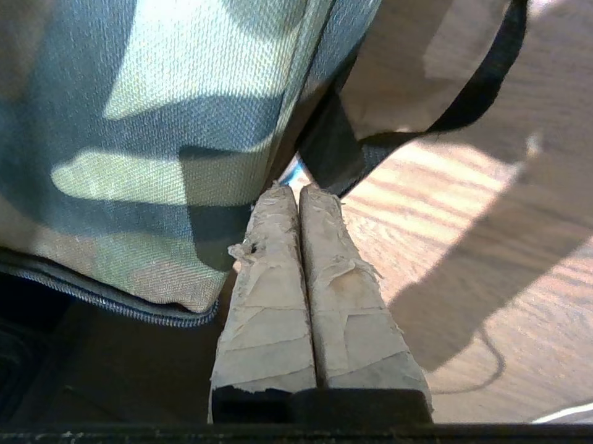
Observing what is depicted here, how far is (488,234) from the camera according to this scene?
1.198ft

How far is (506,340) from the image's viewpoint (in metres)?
0.481

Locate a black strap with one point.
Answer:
[346,153]

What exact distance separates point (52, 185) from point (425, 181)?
0.907 ft

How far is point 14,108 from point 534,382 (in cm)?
63.3

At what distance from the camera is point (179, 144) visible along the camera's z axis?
0.103 meters

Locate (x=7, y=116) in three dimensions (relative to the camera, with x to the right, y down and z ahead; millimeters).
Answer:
(-88, -32, 113)

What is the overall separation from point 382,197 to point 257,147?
0.260 m

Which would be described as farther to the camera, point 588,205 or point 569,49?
point 588,205

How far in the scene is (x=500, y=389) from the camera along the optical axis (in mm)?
574

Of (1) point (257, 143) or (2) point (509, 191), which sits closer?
(1) point (257, 143)

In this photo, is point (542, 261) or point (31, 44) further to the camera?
point (542, 261)

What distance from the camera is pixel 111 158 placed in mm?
112

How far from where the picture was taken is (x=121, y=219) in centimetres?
13.1

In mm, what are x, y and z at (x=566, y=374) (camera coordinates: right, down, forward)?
(329, 188, 515)

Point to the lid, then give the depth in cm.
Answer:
(80, 123), 10.6 cm

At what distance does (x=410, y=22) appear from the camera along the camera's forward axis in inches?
9.65

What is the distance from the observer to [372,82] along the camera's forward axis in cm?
27.3
